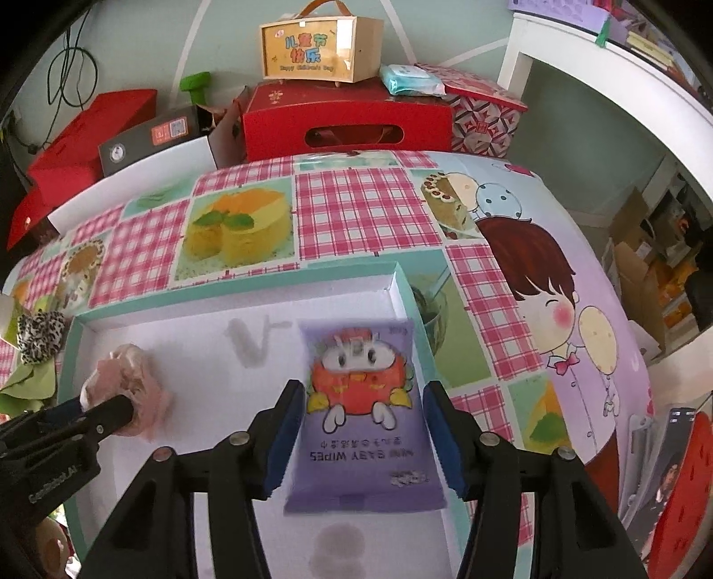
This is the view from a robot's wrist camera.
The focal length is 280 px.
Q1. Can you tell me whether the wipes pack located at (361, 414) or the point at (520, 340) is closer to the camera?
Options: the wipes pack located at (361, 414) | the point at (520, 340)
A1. the wipes pack located at (361, 414)

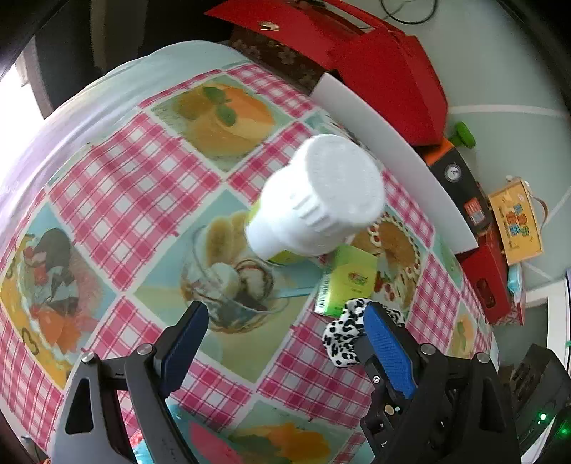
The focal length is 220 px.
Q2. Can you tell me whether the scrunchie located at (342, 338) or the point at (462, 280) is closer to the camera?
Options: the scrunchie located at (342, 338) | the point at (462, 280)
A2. the scrunchie located at (342, 338)

